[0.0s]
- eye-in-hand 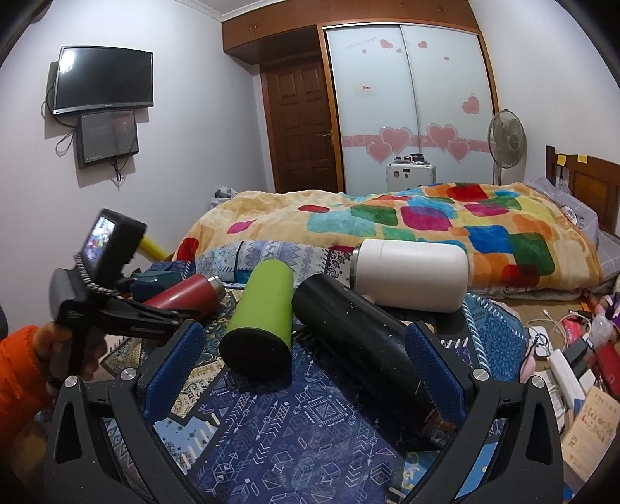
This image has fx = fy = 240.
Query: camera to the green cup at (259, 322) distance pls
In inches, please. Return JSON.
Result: {"answer_in": 8}
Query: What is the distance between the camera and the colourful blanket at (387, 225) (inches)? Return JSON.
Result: {"answer_in": 25}
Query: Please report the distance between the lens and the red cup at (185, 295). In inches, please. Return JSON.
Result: {"answer_in": 11}
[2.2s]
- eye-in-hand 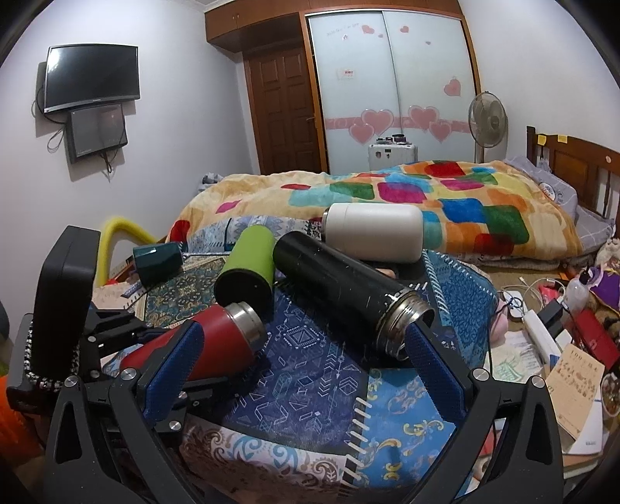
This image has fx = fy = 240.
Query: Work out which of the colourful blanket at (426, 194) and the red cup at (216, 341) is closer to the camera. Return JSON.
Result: {"answer": "red cup"}
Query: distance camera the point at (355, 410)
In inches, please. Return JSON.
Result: {"answer_in": 6}
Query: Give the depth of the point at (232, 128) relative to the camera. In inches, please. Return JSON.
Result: {"answer_in": 91}
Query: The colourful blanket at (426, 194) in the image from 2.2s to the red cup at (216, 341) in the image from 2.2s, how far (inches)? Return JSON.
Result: {"answer_in": 30}
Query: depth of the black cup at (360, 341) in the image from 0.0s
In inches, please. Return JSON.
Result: {"answer_in": 7}
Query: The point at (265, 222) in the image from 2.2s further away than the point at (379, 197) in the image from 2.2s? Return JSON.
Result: {"answer": false}
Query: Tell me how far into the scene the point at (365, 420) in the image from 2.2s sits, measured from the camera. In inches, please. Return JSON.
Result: {"answer_in": 6}
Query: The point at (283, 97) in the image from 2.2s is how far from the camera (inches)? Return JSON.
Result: {"answer_in": 92}
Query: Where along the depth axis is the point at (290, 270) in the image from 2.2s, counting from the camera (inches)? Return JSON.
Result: {"answer_in": 11}
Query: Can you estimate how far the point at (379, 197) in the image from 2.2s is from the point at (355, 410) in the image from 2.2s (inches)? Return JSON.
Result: {"answer_in": 26}
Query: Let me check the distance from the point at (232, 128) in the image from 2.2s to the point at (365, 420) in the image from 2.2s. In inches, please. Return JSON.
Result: {"answer_in": 110}
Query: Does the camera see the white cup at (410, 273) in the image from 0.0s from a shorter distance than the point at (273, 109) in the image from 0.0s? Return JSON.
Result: {"answer": true}
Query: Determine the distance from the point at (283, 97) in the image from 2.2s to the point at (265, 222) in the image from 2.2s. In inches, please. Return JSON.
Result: {"answer_in": 97}
